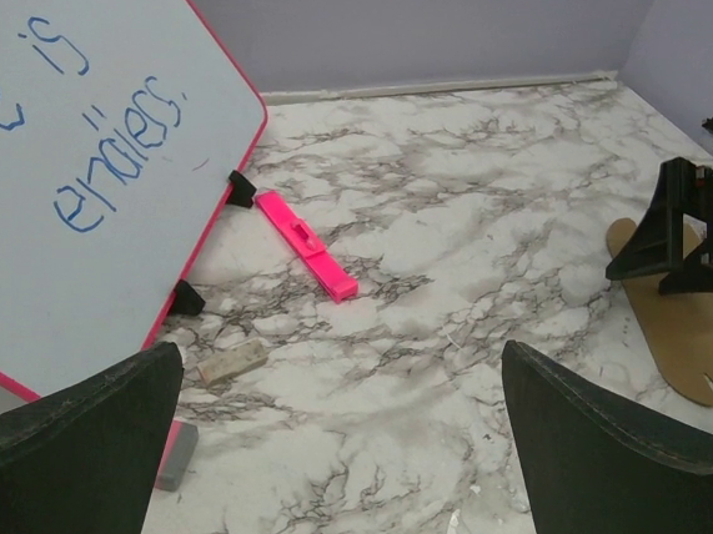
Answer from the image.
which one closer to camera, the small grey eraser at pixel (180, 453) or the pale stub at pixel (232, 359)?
the small grey eraser
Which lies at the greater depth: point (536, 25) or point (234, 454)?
point (536, 25)
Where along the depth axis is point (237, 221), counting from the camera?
55.6 cm
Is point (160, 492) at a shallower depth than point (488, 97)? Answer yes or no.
yes
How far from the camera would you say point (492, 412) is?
45.1 cm
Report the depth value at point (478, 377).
47.4 cm
